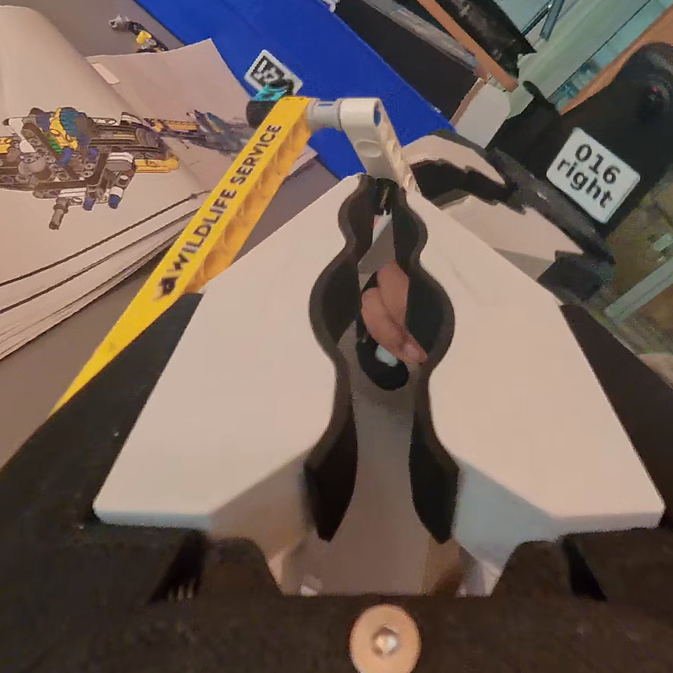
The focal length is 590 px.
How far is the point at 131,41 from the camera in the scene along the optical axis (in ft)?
1.334

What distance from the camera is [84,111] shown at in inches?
10.78

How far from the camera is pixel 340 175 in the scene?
0.486 m

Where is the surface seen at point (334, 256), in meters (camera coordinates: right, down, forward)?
(0.000, -0.015, 0.104)

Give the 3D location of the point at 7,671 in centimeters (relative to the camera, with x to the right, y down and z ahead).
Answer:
(-2.8, 2.8, 6.1)

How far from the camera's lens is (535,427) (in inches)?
2.94

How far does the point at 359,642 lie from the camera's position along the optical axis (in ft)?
0.184

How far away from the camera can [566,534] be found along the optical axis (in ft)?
0.214

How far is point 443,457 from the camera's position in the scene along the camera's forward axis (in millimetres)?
73

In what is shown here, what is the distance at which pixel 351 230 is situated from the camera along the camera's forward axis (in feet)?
0.367

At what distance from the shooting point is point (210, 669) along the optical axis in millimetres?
55
